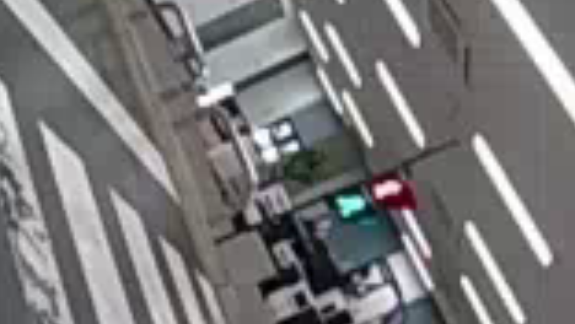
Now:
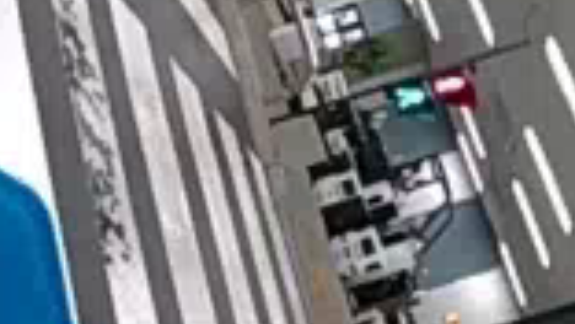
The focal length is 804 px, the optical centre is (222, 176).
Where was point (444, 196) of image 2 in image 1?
[396, 298]
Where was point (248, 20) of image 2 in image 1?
[185, 142]
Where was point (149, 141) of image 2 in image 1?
[94, 276]
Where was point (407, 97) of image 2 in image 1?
[348, 205]
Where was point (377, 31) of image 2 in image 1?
[313, 142]
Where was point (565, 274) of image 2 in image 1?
out of view
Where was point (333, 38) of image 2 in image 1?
[271, 152]
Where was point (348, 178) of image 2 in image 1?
[299, 290]
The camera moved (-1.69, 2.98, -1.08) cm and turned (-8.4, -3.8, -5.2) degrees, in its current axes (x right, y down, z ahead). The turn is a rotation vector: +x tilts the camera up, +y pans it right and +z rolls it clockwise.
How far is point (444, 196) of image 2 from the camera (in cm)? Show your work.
In image 1: (396, 298)
Lens distortion: small
Corrected for the turn = (396, 298) rotated by (8.4, 3.8, 5.2) degrees = (444, 198)
Disparity in y = 198 - 196 = 2 px, too small to triangulate
Estimated depth ~ 771.4 cm
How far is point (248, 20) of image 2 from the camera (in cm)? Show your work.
In image 1: (185, 142)
Lens distortion: small
Corrected for the turn = (185, 142) rotated by (8.4, 3.8, 5.2) degrees = (247, 22)
Disparity in y = 22 - 20 = 2 px, too small to triangulate
Estimated depth ~ 758.7 cm
